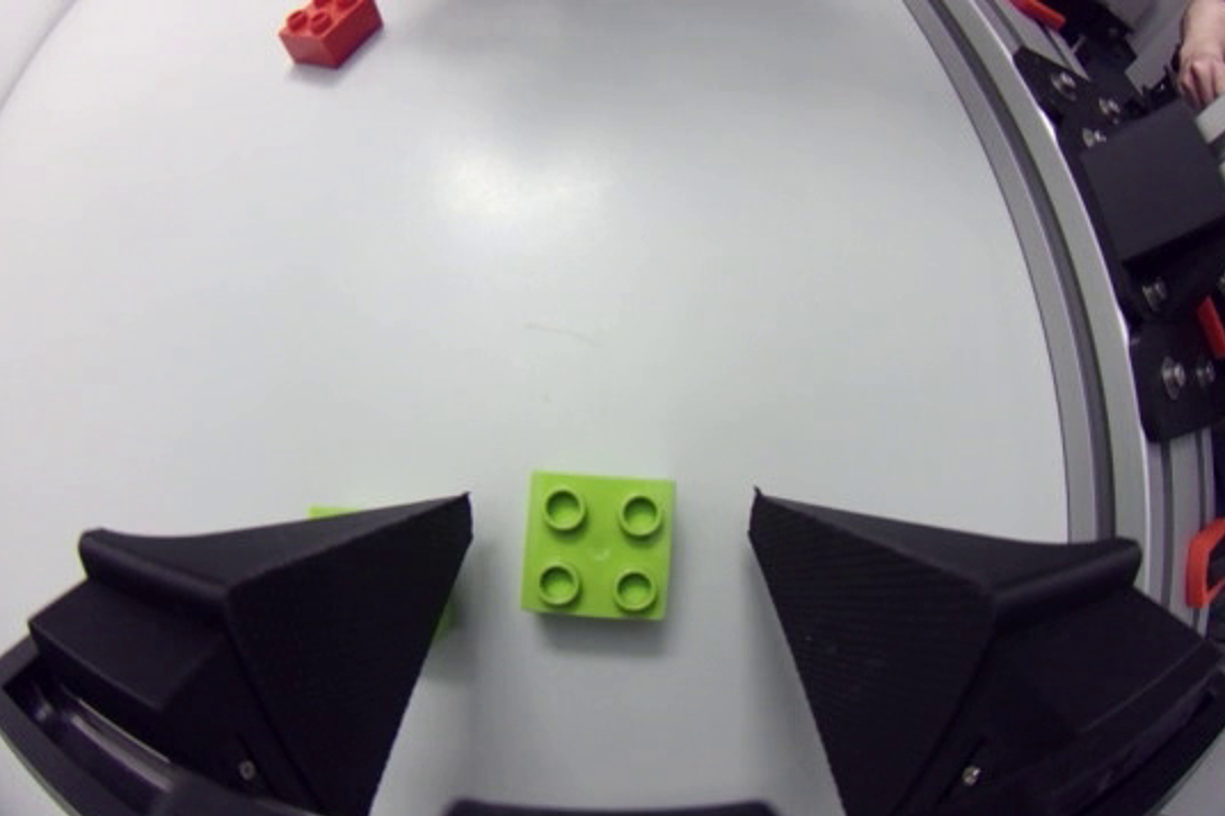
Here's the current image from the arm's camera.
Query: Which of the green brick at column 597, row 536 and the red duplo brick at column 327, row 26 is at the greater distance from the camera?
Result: red duplo brick
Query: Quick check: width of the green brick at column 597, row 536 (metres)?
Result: 0.030
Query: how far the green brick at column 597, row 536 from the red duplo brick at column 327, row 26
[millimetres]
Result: 205
